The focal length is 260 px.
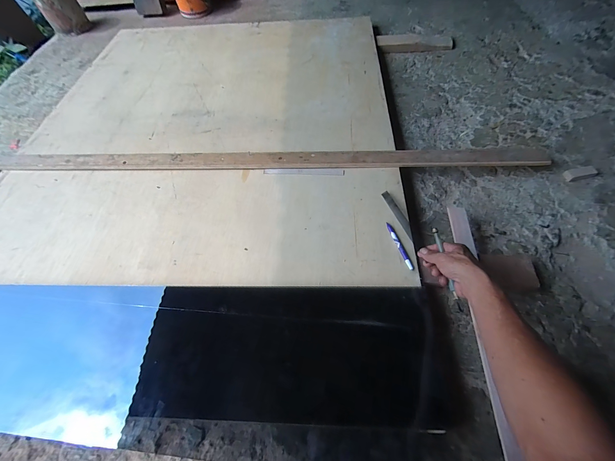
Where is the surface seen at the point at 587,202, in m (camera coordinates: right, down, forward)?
(0.719, -0.071, 0.677)

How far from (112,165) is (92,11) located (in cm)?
146.5

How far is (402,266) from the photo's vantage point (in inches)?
23.22

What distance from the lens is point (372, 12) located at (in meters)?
1.305

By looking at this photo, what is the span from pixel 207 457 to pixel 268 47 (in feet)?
4.463

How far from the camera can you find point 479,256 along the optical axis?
597 mm

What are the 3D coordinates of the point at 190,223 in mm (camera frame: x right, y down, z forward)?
(-308, -19, 694)

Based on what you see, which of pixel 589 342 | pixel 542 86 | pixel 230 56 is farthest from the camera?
pixel 230 56

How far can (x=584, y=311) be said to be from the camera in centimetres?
55.5

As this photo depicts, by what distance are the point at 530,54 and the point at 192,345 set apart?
152.4 cm

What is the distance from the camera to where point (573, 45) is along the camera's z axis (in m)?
1.037

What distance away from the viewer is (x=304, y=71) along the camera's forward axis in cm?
100.8

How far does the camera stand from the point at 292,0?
1.456 meters

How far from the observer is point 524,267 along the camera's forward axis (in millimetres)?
568

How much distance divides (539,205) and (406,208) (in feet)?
1.183

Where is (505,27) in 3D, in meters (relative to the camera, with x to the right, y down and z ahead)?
(0.861, -0.884, 1.147)

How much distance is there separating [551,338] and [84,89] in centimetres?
162.9

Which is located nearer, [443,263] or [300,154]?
[443,263]

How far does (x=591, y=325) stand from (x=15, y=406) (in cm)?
122.8

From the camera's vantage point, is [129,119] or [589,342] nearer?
[589,342]

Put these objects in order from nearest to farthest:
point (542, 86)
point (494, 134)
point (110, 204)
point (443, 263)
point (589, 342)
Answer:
point (443, 263) → point (589, 342) → point (110, 204) → point (494, 134) → point (542, 86)

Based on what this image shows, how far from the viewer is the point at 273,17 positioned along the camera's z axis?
135.7cm

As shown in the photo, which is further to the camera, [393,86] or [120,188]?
[393,86]
